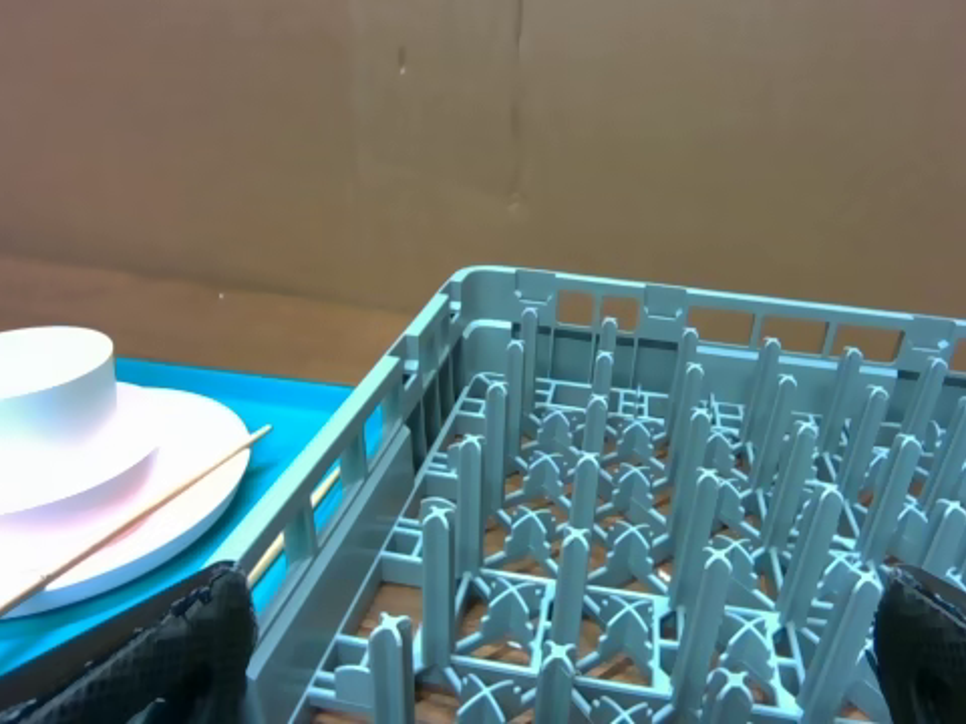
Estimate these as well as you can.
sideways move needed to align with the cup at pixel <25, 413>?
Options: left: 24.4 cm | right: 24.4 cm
left: 24.4 cm
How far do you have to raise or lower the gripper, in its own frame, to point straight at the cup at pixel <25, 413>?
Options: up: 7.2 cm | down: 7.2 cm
down: 7.2 cm
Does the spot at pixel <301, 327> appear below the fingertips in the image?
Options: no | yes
no
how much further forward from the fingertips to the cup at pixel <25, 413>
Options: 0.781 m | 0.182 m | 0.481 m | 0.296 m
0.182 m
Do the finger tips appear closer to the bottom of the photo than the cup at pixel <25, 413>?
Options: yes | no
yes
